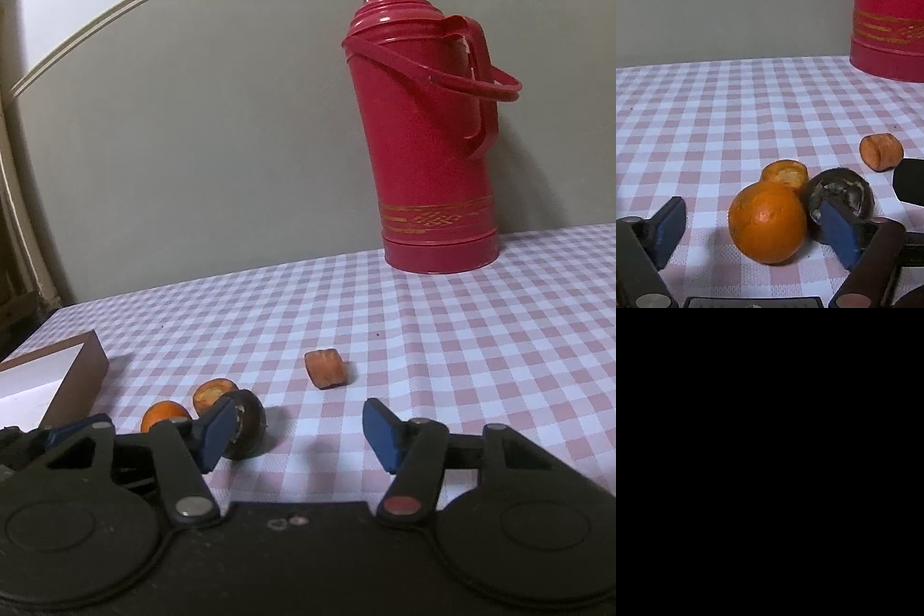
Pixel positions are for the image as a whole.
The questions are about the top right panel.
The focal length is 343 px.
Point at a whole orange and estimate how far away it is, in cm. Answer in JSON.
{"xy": [767, 226], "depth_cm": 14.7}
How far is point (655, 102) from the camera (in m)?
0.361
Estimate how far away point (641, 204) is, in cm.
20.9
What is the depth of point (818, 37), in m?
0.506
